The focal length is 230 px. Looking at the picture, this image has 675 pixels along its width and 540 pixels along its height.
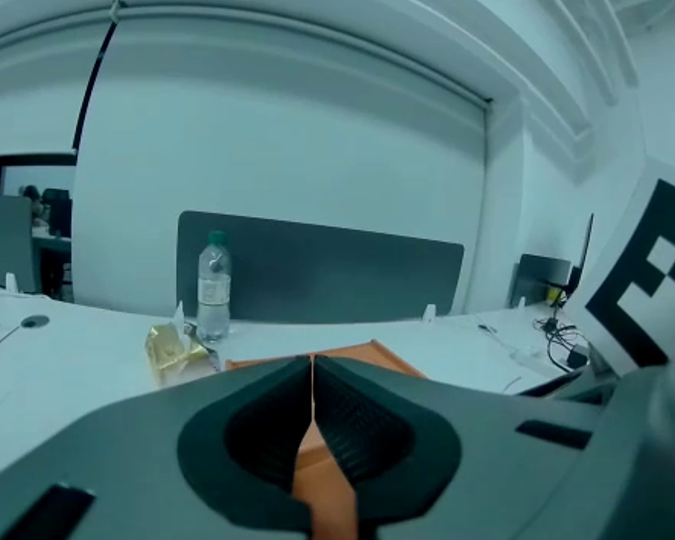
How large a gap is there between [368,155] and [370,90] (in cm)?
28.0

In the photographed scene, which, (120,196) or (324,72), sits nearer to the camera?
(120,196)

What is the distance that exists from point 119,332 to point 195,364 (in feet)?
0.83

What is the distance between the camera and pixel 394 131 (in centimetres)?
83.2

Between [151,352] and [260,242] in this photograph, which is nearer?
[151,352]

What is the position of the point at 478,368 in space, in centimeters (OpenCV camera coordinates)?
(33.1, 23.5, 49.5)

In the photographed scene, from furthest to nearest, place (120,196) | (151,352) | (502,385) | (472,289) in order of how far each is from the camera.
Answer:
(472,289)
(120,196)
(502,385)
(151,352)

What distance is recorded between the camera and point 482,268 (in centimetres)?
109.6

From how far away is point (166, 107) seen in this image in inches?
20.84

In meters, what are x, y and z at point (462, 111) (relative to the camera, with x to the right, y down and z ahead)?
(0.650, -0.760, 0.932)

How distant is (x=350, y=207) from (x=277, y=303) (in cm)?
47.2

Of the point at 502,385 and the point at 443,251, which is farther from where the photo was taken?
the point at 443,251

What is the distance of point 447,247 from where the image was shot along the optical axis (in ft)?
2.30

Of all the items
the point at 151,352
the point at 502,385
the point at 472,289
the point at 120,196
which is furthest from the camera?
the point at 472,289

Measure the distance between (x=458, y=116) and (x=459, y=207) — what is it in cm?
45.2

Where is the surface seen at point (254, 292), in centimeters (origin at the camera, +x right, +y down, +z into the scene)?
(-19.3, 5.7, 52.0)

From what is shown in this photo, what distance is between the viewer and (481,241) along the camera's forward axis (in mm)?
1101

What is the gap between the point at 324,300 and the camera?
593 millimetres

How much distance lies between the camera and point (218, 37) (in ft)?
1.68

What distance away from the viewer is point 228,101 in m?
0.60

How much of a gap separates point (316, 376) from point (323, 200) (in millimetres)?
756

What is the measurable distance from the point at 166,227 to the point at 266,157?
1.378ft

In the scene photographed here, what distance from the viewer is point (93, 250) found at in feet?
1.80
